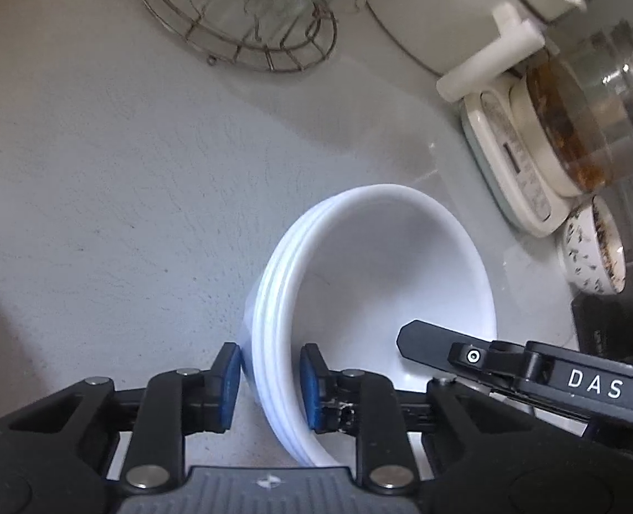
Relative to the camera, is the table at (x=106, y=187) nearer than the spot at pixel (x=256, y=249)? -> Yes.
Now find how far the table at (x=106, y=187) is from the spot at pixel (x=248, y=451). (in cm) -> Roughly 15.2 cm.
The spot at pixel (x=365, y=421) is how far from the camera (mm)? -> Roughly 82 mm.
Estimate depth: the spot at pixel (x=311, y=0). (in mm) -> Roughly 213 mm.
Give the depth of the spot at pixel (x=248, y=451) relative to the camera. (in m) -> Roughly 0.194 m.
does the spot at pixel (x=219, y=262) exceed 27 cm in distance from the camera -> No.
